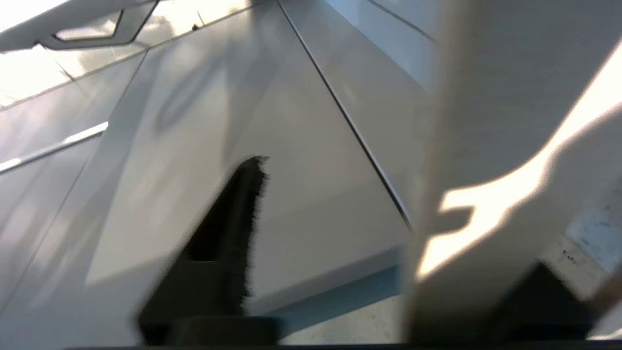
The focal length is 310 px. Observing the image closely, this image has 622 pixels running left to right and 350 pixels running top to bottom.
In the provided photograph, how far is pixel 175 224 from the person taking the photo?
25.0cm

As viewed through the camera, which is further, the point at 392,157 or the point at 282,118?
the point at 282,118

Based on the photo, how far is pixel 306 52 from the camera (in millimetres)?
411

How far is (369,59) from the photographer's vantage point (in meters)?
0.34

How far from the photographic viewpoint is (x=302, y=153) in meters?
0.26

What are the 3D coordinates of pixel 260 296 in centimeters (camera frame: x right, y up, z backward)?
(-3.0, -7.1, -18.4)

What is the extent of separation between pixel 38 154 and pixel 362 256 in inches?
19.27

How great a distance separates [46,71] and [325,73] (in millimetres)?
692

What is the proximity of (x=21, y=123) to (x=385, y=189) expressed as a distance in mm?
682

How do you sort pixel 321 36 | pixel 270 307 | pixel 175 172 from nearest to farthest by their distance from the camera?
pixel 270 307 → pixel 175 172 → pixel 321 36

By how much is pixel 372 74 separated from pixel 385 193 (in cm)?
15.8

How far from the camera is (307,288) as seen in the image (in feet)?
0.59

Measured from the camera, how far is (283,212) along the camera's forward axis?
224mm

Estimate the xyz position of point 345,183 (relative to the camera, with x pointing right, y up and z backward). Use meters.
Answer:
(0.025, -0.005, -0.226)

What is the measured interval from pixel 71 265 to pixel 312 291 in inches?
8.26

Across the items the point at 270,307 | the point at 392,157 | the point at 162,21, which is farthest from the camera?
the point at 162,21

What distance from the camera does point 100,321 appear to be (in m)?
0.20

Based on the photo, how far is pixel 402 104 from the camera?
268mm

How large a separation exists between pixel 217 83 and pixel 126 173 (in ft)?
0.55

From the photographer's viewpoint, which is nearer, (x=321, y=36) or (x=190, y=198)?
(x=190, y=198)

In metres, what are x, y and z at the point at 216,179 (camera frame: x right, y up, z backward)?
(-0.083, -0.002, -0.275)

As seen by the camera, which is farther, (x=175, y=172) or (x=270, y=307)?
(x=175, y=172)

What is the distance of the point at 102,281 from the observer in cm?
23.0
